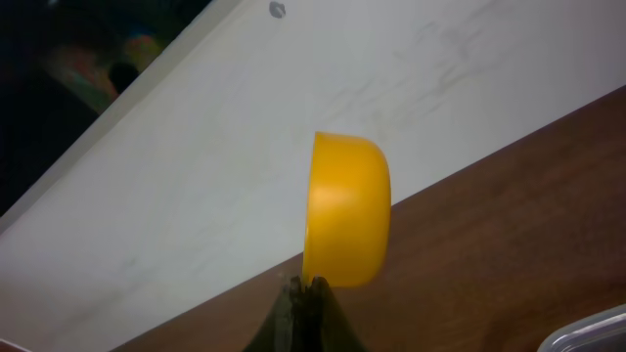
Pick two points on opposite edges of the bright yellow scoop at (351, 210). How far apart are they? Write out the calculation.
True span ≈ 2.9 cm
Opposite edges: (307, 207), (390, 214)
Span in the image = √((390 - 307)² + (214 - 207)²) = 83 px
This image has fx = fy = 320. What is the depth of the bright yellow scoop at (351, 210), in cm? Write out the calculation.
Depth = focal length × true span / span in the image = 320 × 2.9 / 83 = 11.2 cm
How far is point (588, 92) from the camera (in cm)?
41.5
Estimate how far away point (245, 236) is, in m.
0.57
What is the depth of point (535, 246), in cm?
33.4
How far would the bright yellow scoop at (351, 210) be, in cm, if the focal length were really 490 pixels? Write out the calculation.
Depth = focal length × true span / span in the image = 490 × 2.9 / 83 = 17.1 cm
